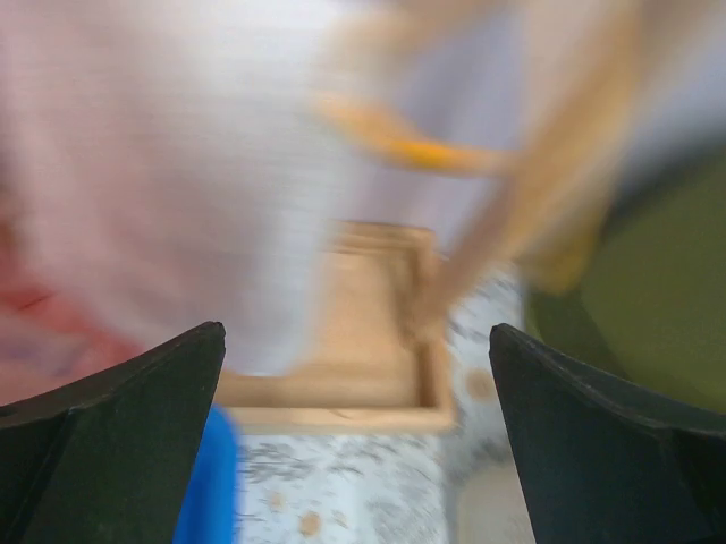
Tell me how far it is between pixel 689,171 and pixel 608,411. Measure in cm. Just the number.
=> 39.0
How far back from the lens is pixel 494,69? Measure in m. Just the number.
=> 0.349
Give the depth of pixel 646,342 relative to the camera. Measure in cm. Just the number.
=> 41.1
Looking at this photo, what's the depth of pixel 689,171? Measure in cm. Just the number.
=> 37.2
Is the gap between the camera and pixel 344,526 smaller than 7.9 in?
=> Nope.
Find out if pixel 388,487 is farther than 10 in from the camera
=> Yep.
